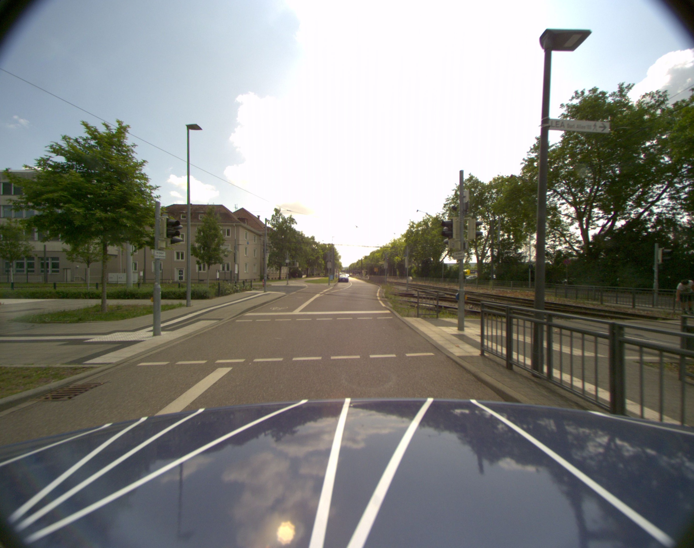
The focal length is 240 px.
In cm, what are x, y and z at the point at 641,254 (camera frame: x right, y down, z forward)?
(2490, -192, 2070)

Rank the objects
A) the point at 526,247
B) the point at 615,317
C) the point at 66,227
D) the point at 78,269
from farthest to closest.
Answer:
the point at 78,269
the point at 526,247
the point at 66,227
the point at 615,317

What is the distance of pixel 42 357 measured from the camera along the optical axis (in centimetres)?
516

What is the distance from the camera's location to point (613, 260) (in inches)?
908

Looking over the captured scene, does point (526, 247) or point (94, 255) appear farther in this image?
point (526, 247)

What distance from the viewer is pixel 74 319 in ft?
29.8

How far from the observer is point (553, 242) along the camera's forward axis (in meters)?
30.1

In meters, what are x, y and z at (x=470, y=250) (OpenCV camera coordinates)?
(25.67, -5.62, 51.24)

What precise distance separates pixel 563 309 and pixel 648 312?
3277mm

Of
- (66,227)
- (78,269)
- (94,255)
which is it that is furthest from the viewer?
(78,269)

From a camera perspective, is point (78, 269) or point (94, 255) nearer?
point (94, 255)

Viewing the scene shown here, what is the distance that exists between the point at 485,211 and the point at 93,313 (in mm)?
55532

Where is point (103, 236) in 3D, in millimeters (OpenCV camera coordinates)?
(-9671, -1595, 9629)

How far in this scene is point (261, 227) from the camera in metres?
62.7

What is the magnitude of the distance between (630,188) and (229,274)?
166 ft

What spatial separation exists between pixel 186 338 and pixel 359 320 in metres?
5.22

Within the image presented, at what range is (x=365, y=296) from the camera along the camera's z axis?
13287mm

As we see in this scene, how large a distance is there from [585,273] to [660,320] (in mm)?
23801

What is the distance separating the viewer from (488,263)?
43.4 meters

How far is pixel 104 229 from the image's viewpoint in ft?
30.2

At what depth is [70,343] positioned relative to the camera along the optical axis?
611cm

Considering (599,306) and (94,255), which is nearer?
(599,306)

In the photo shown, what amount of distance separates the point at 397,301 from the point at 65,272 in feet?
189
